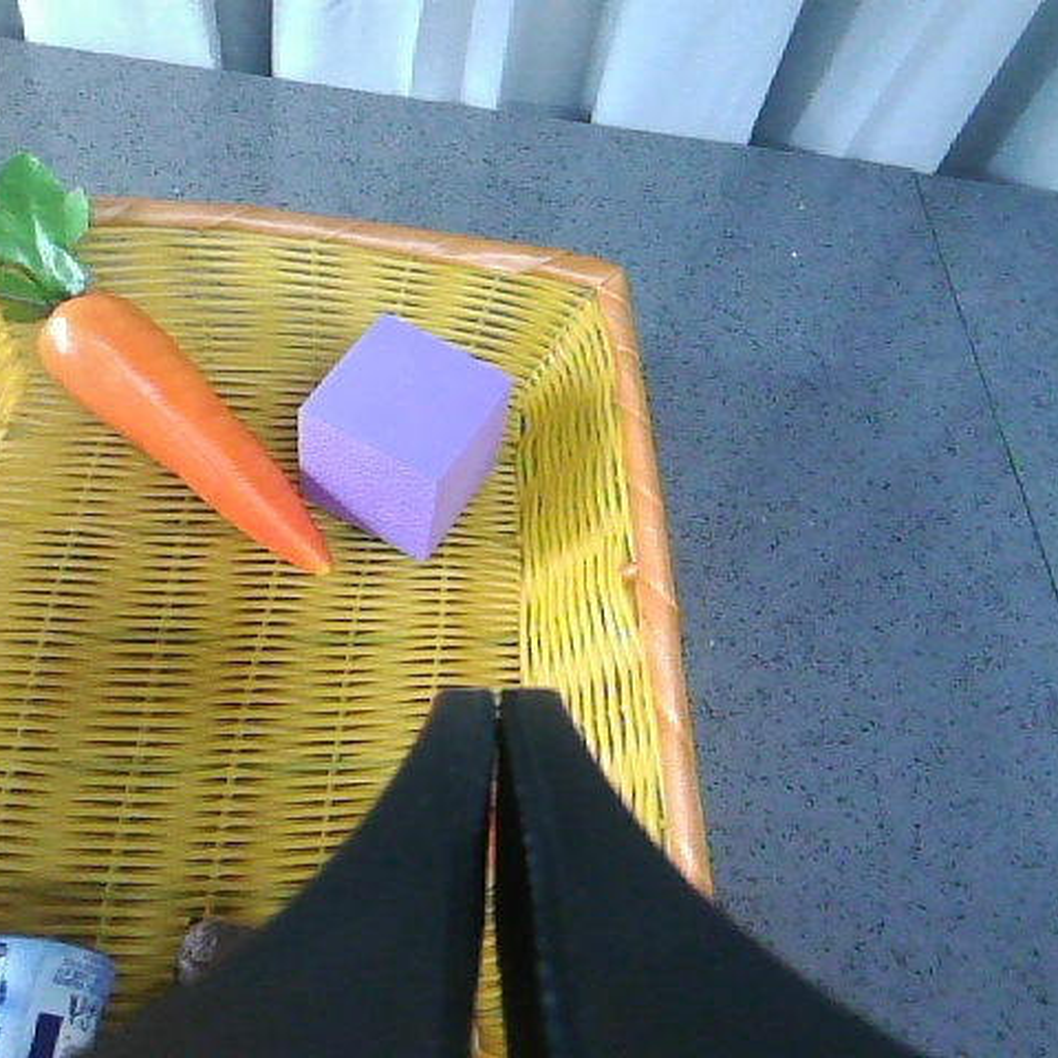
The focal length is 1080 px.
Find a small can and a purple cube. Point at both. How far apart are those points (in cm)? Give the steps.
Small can: at (14, 997), depth ≈ 28.8 cm
Purple cube: at (402, 424), depth ≈ 39.6 cm
Offset across the image ≈ 18.4 cm
Depth offset = 39.6 - 28.8 = 10.8 cm
Straight-line distance = √(offset across the image² + depth offset²) = √(18.4² + 10.8²) = 21.3 cm
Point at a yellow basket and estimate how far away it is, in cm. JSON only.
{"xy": [93, 726], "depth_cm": 37.8}
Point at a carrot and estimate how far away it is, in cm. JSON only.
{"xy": [113, 358], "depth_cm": 40.2}
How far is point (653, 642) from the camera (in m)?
0.371
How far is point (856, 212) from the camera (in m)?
0.619
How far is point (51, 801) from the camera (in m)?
0.362
